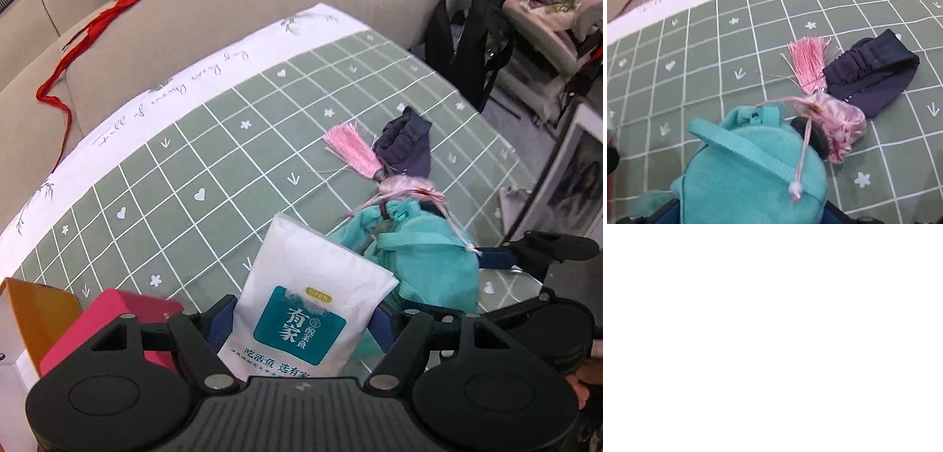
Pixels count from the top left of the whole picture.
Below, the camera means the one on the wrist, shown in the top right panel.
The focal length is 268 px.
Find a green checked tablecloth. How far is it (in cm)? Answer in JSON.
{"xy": [914, 158], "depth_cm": 20.1}
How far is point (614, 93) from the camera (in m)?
0.34
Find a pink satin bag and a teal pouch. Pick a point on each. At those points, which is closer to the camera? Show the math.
Pink satin bag: pixel (840, 123), depth ≈ 19.8 cm
Teal pouch: pixel (751, 200), depth ≈ 13.4 cm
Compare the depths: 13.4 < 19.8
Answer: teal pouch
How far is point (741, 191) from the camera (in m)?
0.14
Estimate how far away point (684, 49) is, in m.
0.34
